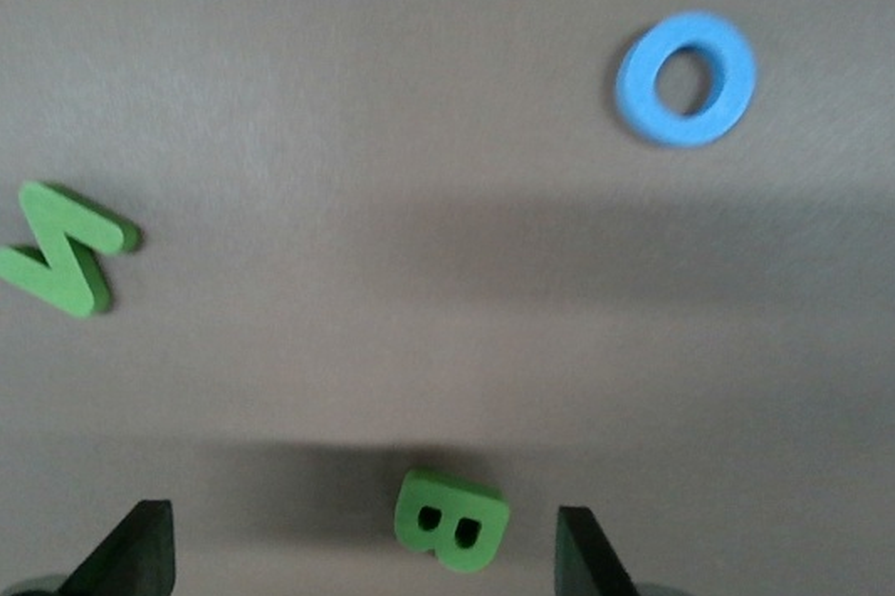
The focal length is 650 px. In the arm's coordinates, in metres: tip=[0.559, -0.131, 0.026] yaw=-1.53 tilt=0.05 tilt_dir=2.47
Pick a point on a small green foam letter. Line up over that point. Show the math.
Small green foam letter: at (59, 271)
Where the gripper would land: (375, 487)
Offset right in the picture ≈ -0.085 m
Offset up in the picture ≈ 0.067 m
Picture right, in the arm's axes = (cos(yaw), sin(yaw)) = (cos(-1.53), sin(-1.53)) = (0.041, -0.999)
Picture up, in the arm's axes = (-sin(yaw), cos(yaw)) = (0.999, 0.041)
Move = offset right * picture right + offset up * picture up = -0.085 * (0.041, -0.999) + 0.067 * (0.999, 0.041) = (0.063, 0.088) m
Target = tip + move = (0.559, -0.131) + (0.063, 0.088) = (0.622, -0.043) m
Length of the move = sqrt(0.063^2 + 0.088^2) = 0.108 m
Lined up already (within 0.02 m)? 0.108 >= 0.02, so no
